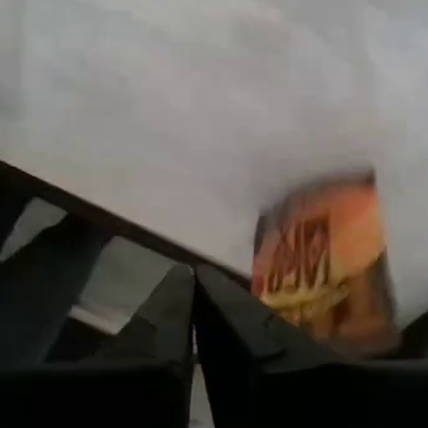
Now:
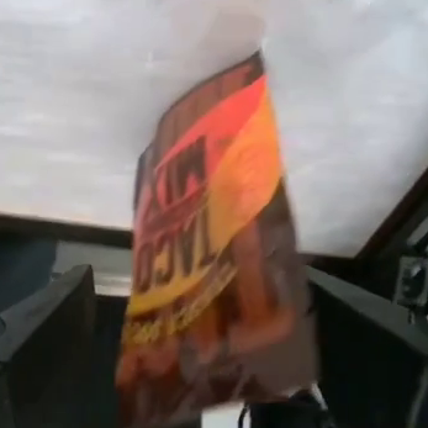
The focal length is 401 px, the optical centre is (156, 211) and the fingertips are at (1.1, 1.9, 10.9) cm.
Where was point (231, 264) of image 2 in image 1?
[345, 291]
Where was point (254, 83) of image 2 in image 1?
[368, 190]
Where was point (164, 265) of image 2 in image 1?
[292, 282]
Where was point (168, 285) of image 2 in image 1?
[295, 293]
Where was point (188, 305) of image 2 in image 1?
[309, 307]
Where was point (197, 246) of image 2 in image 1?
[319, 276]
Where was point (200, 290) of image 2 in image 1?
[320, 300]
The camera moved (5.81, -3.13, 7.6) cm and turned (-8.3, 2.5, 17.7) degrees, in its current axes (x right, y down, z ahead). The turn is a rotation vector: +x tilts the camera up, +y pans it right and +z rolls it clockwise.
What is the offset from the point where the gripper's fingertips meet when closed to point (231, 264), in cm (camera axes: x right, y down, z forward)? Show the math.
Match in image 1: (345, 291)
Lens distortion: small
With the camera's turn undone = (345, 291) rotated by (8.3, -2.5, -17.7) degrees = (329, 175)
Shift in x = 329 - 231 = 98 px
Pixels from centre = 329 - 156 = 173 px
Depth = (focal length * move right - pixels from centre * move ahead) / shift = (401 * 5.81 - 173 * 7.6) / 98 = (2329.81 - 1314.8) / 98 = 1015.01 / 98 = 10.4 cm
Right of the camera = (x - centre x) * depth / focal length = (231 - 156) * 10.4 / 401 = 1.9 cm
Down from the camera = (y - centre y) * depth / focal length = (264 - 211) * 10.4 / 401 = 1.4 cm
From the fingertips = (right, down, depth) - fingertips = (1.9, 1.4, 10.4) - (1.1, 1.9, 10.9) = (0.8, -0.5, -0.5) cm
Is that point where the fingertips would close? yes
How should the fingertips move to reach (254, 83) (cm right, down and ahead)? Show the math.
Match in image 1: (368, 190)
Lens distortion: small
With the camera's turn undone = (368, 190) rotated by (8.3, -2.5, -17.7) degrees = (327, 71)
Shift in x = 327 - 254 = 73 px
Pixels from centre = 327 - 156 = 171 px
Depth = (focal length * move right - pixels from centre * move ahead) / shift = (401 * 5.81 - 171 * 7.6) / 73 = (2329.81 - 1299.6) / 73 = 1030.21 / 73 = 14.1 cm
Right of the camera = (x - centre x) * depth / focal length = (254 - 156) * 14.1 / 401 = 3.4 cm
Down from the camera = (y - centre y) * depth / focal length = (83 - 211) * 14.1 / 401 = -4.5 cm
From the fingertips = (right, down, depth) - fingertips = (3.4, -4.5, 14.1) - (1.1, 1.9, 10.9) = (2.3, -6.4, 3.2) cm
Is that point where the fingertips would close? no
